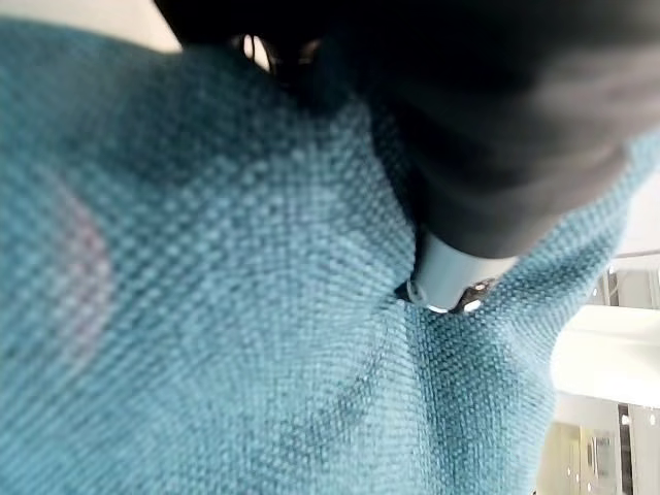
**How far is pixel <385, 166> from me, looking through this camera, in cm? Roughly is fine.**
Approx. 6 centimetres.

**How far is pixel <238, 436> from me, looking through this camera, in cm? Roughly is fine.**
Approx. 7 centimetres.

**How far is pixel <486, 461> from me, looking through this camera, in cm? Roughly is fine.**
Approx. 10 centimetres.

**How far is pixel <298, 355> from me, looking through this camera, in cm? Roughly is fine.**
Approx. 7 centimetres.

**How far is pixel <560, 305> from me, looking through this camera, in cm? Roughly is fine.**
Approx. 10 centimetres.

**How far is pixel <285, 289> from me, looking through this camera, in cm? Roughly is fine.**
Approx. 6 centimetres.

